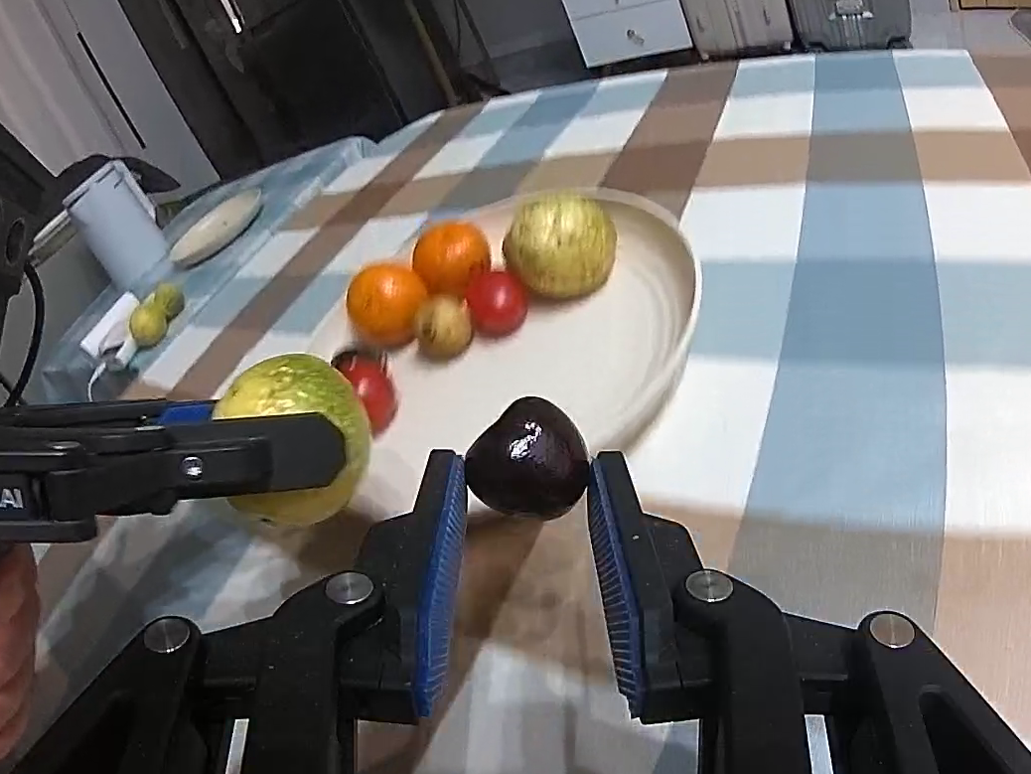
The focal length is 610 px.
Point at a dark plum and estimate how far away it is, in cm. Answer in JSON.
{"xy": [527, 458], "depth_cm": 11.7}
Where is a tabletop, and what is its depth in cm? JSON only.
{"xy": [942, 431], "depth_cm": 16.7}
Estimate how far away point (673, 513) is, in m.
0.189
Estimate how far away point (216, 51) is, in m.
2.359
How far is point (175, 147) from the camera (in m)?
2.943
